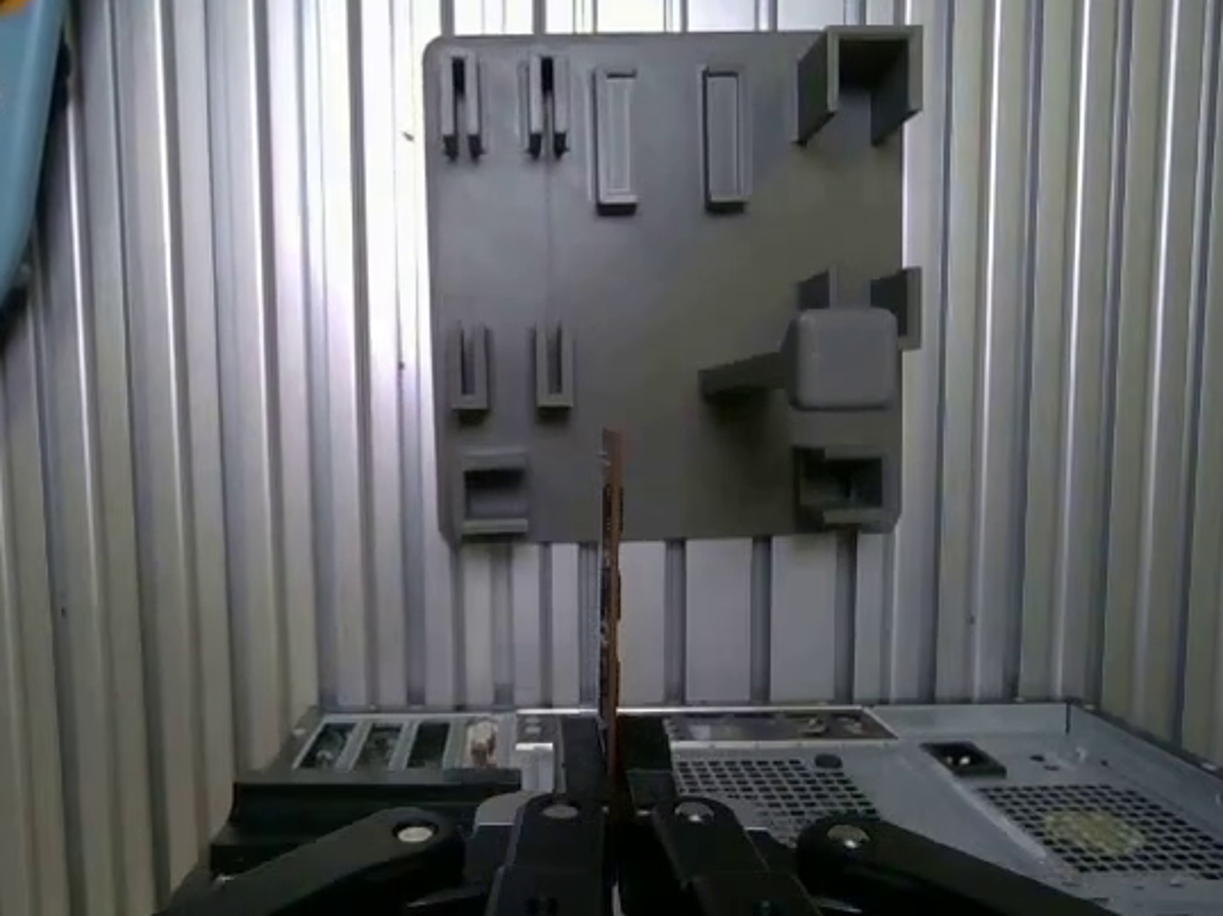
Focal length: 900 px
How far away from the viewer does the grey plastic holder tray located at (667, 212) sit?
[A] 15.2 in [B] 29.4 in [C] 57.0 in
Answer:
A
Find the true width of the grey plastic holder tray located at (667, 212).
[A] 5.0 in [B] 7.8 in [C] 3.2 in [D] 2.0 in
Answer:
B
